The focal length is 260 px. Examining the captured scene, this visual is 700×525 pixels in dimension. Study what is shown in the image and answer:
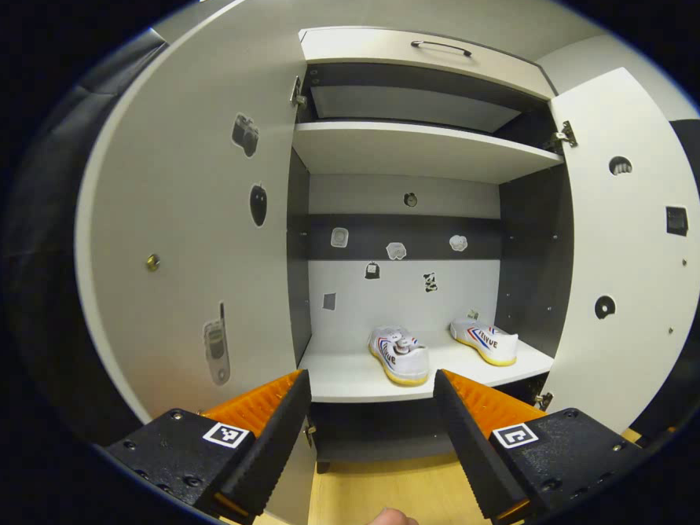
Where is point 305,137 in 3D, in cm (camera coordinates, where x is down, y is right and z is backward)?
(-22.8, -7.7, -35.4)

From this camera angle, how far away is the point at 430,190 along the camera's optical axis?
55.9 centimetres

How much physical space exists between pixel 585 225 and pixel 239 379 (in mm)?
508

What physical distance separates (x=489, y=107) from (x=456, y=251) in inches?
16.38

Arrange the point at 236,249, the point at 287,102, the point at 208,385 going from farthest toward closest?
1. the point at 287,102
2. the point at 236,249
3. the point at 208,385

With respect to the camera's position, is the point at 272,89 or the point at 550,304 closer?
the point at 272,89

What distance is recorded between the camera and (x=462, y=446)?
0.236ft

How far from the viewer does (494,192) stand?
54.9cm

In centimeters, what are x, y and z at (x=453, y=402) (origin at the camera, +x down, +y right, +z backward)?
(8.1, 5.1, -10.0)

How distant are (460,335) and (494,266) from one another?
0.762 ft

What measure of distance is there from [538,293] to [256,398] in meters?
0.526

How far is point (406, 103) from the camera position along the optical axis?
44.5 centimetres

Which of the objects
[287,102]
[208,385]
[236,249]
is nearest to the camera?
[208,385]

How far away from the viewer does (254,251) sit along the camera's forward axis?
238 mm

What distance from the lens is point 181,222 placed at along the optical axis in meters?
0.123

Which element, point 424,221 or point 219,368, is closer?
point 219,368

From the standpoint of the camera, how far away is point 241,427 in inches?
3.06

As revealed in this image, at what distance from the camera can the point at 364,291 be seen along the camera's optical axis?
23.49 inches

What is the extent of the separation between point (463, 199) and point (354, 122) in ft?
1.196

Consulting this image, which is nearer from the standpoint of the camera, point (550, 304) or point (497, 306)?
point (550, 304)

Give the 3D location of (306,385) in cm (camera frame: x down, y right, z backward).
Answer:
(8.8, -3.0, -14.0)

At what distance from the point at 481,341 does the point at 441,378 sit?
1.214 feet

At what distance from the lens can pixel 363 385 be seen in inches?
14.53
